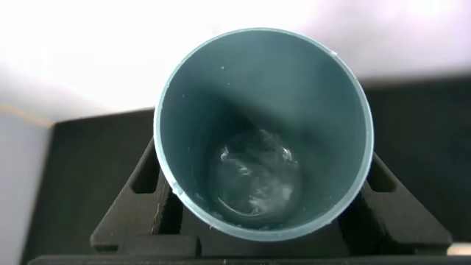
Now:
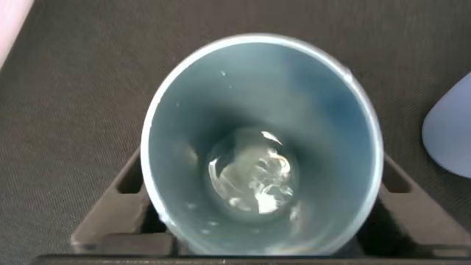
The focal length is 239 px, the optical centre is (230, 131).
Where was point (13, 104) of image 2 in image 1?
out of view
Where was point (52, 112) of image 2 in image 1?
out of view
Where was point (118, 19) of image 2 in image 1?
[88, 230]
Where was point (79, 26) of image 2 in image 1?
[66, 236]
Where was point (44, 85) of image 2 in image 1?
out of view
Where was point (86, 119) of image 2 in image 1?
out of view
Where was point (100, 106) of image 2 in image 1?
out of view
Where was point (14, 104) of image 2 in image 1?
out of view
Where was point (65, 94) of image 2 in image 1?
out of view
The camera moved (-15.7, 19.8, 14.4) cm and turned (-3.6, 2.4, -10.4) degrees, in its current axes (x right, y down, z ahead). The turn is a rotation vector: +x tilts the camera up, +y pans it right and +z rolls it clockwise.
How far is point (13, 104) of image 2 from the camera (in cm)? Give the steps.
Same point in image 1: out of view, so can't triangulate
Estimated depth ≈ 21.4 cm
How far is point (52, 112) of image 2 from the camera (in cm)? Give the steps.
Same point in image 1: out of view, so can't triangulate
Estimated depth ≈ 20.7 cm
